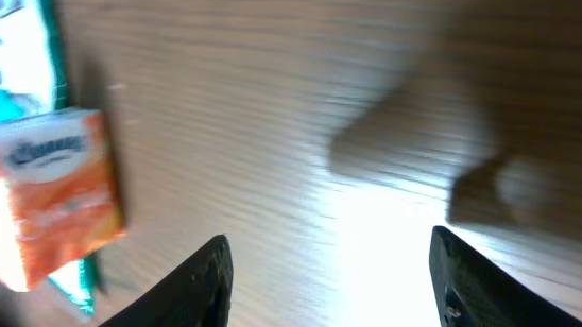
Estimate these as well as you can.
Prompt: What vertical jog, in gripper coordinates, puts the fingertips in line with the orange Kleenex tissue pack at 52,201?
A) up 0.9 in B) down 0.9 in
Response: B

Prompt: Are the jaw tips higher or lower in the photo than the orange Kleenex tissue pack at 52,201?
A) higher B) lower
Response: B

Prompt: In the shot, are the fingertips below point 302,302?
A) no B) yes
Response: A

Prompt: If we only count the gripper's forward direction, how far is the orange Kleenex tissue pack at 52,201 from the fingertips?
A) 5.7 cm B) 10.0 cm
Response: A

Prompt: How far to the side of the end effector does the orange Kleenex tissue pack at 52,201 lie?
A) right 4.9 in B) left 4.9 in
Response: B

